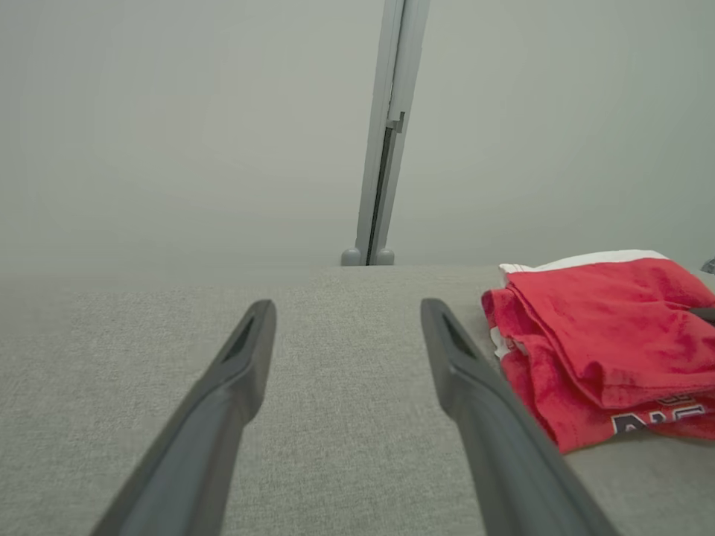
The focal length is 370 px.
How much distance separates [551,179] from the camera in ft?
2.543

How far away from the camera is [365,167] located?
2.222 ft

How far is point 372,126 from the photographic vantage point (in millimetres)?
647

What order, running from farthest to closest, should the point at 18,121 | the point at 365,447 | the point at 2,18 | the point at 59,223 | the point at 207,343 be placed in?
the point at 59,223
the point at 18,121
the point at 2,18
the point at 207,343
the point at 365,447

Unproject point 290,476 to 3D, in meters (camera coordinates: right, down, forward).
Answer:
(-0.035, 0.107, 0.182)

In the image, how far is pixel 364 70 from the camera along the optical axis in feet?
1.973

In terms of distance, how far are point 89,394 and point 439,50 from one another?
663 millimetres

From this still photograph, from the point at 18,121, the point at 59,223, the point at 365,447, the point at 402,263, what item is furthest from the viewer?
the point at 402,263

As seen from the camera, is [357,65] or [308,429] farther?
[357,65]

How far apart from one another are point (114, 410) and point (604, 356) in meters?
0.296

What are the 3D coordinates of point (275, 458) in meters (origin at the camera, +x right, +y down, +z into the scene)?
(-0.043, 0.102, 0.189)

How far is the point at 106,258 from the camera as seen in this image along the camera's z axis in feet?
2.084

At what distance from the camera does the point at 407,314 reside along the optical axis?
1.081 feet

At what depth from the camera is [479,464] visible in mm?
67

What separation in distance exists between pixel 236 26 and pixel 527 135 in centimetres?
54.5

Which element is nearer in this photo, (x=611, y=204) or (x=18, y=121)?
(x=18, y=121)

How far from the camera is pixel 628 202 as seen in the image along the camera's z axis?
84.7 centimetres

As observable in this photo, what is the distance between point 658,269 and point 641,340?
0.254 ft

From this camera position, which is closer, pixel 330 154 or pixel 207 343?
pixel 207 343

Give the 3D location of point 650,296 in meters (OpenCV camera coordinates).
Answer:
(0.218, 0.021, 0.265)

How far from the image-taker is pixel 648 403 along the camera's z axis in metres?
0.209

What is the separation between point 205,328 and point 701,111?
1073 mm

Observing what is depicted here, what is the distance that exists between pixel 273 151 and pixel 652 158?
2.691 feet
